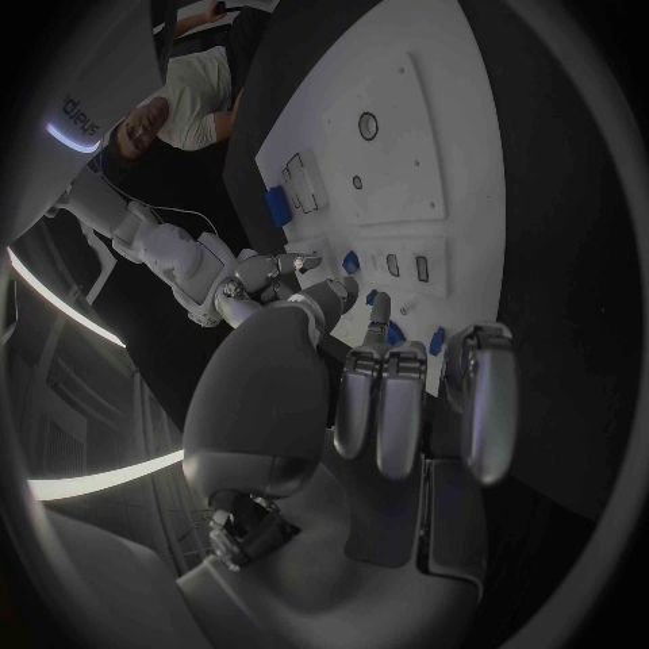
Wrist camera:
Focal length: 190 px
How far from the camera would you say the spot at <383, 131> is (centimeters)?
12.1 centimeters
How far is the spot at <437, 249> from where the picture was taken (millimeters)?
145 millimeters
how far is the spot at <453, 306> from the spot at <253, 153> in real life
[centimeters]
41.6 centimeters
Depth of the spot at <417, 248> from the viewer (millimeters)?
161 millimeters
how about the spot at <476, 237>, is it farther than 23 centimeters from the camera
nope
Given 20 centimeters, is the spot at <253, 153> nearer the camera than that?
nope
